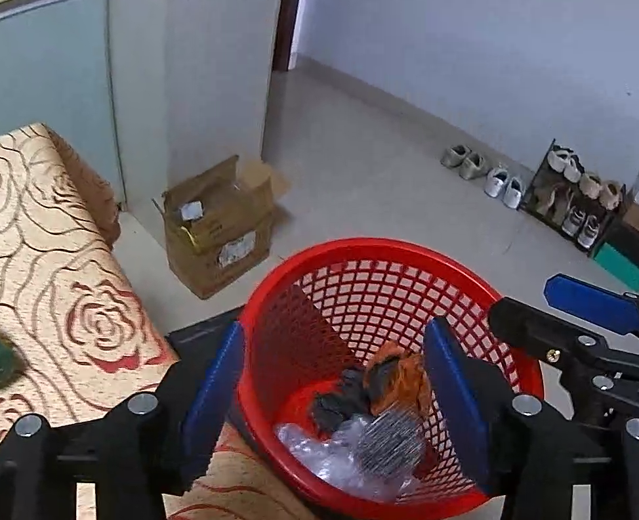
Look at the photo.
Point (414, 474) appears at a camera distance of 30 cm.
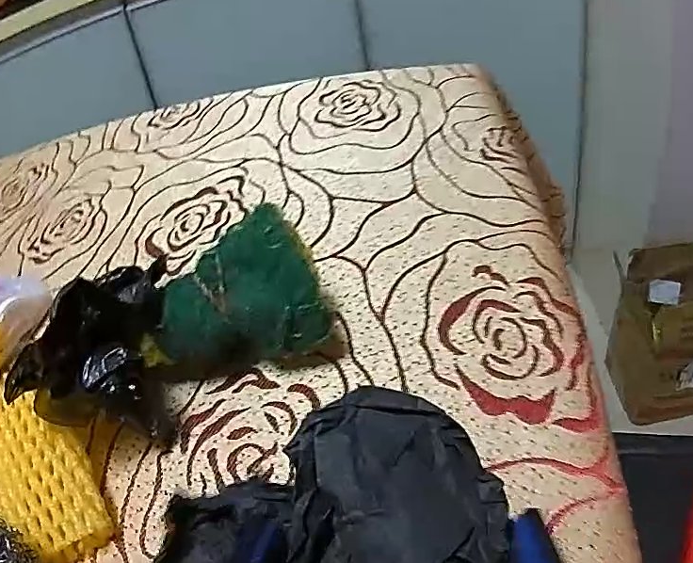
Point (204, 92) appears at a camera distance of 94 cm.
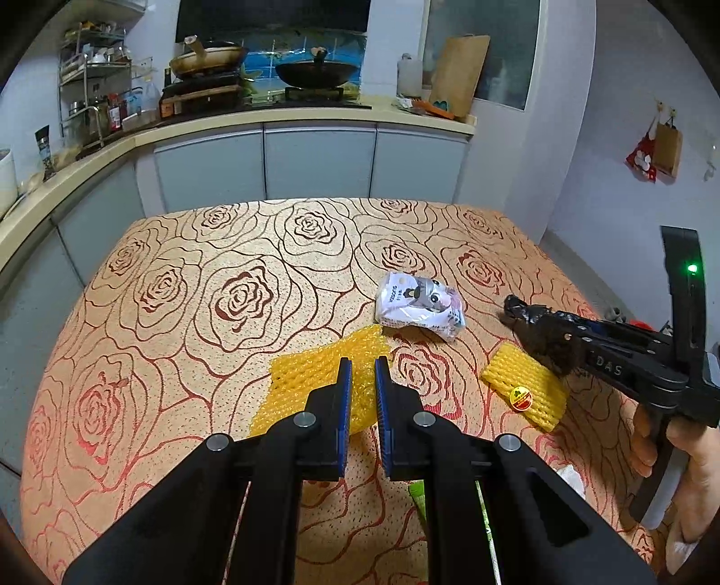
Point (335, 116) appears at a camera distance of 72 cm.
